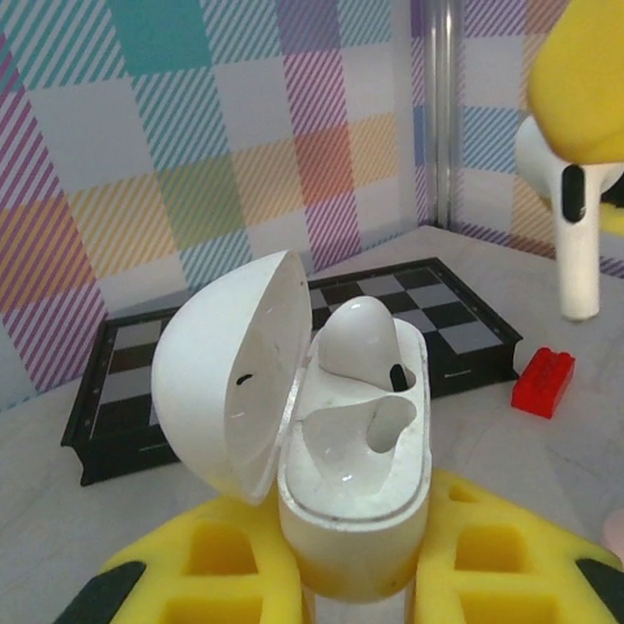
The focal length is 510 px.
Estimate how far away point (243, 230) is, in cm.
60.6
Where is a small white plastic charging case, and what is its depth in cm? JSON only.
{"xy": [251, 412], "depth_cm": 6.5}
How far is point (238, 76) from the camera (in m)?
0.544
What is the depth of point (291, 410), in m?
0.072
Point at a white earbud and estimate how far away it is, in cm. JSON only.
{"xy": [358, 338], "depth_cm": 7.8}
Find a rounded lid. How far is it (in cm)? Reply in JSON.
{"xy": [230, 350], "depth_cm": 6.1}
